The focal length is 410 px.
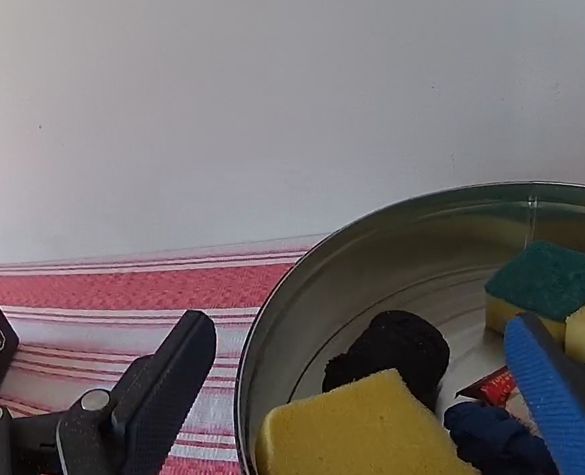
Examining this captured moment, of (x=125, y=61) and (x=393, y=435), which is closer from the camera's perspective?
(x=393, y=435)

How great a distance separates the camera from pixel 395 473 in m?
0.102

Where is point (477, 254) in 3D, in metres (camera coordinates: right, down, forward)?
(0.120, 0.012, 0.250)

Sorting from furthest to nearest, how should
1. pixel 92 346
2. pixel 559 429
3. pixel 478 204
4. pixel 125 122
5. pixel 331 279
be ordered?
pixel 125 122, pixel 92 346, pixel 478 204, pixel 331 279, pixel 559 429

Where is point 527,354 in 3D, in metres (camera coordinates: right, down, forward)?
(0.058, 0.031, 0.089)

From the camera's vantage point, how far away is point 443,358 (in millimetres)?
163

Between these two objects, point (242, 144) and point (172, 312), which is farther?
point (242, 144)

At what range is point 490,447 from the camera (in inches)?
4.59

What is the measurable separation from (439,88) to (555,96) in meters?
0.107

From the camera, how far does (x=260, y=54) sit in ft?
0.921

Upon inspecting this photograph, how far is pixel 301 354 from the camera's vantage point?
19.1 centimetres

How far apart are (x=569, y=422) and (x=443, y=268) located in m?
0.190

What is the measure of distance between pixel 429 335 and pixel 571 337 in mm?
72

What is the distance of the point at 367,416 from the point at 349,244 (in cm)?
11.1

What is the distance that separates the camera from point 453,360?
201 mm

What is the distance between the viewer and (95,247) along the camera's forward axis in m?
0.378

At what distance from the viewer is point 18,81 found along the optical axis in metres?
0.297

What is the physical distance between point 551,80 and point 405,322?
0.807ft

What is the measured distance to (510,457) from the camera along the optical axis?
0.111 meters

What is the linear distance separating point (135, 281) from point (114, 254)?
0.212ft

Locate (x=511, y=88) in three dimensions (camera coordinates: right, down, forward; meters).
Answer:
(0.172, -0.118, 0.277)

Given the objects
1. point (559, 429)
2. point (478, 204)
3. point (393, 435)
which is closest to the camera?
point (559, 429)

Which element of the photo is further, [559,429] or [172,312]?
[172,312]
